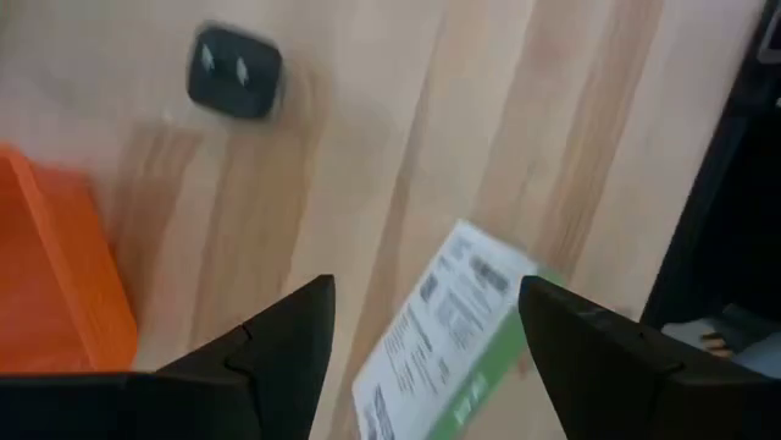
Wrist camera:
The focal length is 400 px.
Moving the flat green-and-white labelled packet at (454, 320) toward the small black plug block at (234, 71): is that a move to the left or to the right in this view?
left
Relative to the photo, should the small black plug block at (234, 71) be pushed down or up so it arrives at the flat green-and-white labelled packet at (454, 320)?
down
